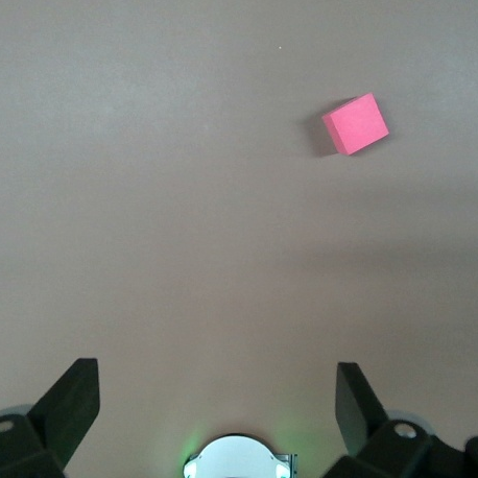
<question>Check the distance from my fingertips to the red cube located at (355, 123). Measure in millimetres. Format: JSON</question>
<answer>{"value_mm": 445}</answer>
